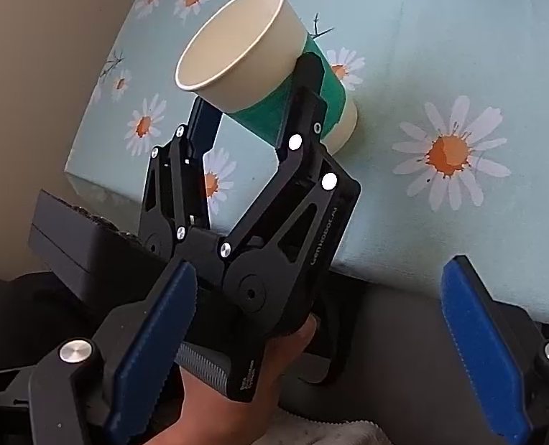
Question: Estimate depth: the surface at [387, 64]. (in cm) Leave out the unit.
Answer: 26.3

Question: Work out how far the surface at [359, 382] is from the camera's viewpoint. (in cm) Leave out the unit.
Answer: 65.6

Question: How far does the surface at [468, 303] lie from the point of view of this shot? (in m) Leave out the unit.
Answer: 0.098

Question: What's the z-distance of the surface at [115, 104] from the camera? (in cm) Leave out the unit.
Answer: 48.5

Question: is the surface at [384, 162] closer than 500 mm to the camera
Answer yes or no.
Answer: yes

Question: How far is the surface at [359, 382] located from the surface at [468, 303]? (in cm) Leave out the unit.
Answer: 61.0

